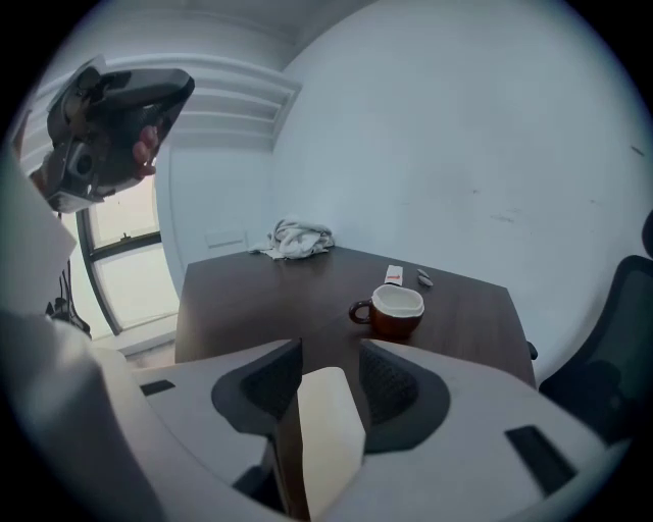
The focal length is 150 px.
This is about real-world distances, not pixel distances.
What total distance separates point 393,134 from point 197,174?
1.597 metres

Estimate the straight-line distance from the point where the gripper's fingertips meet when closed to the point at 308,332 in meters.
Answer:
0.210

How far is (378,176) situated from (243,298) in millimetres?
803

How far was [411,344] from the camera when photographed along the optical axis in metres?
0.250

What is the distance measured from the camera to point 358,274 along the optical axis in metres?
0.572

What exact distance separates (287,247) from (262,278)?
241mm

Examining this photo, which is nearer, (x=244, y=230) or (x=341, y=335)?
(x=341, y=335)

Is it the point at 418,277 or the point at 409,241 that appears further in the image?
the point at 409,241

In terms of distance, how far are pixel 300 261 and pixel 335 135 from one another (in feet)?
2.787

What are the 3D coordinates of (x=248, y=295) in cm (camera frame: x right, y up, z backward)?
(-23.6, -10.1, -42.7)

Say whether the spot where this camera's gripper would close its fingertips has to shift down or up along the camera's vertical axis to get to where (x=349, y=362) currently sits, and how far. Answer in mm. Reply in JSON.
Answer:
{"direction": "down", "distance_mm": 113}

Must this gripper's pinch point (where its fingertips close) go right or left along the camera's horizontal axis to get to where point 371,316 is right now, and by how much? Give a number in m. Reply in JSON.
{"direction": "right", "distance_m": 0.093}

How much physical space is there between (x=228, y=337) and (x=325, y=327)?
0.205m

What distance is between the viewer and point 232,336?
10.50 inches

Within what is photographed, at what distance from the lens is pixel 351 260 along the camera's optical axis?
73.5 centimetres

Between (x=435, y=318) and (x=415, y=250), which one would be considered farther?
(x=415, y=250)

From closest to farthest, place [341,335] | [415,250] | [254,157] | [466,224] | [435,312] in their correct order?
[341,335] → [435,312] → [466,224] → [415,250] → [254,157]

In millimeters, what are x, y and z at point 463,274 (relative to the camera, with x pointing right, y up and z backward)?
(574, -56, -525)

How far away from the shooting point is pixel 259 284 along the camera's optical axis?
1.621ft

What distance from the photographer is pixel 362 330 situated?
0.975ft

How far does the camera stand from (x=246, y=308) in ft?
1.195

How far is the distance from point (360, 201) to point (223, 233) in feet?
4.258

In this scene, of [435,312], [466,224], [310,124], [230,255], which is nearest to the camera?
[435,312]

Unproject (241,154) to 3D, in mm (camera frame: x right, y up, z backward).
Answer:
(-886, 1104, -1280)

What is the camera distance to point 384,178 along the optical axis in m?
0.696

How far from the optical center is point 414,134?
52.6 centimetres

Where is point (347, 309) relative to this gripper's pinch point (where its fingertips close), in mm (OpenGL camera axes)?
(56, -65, -262)
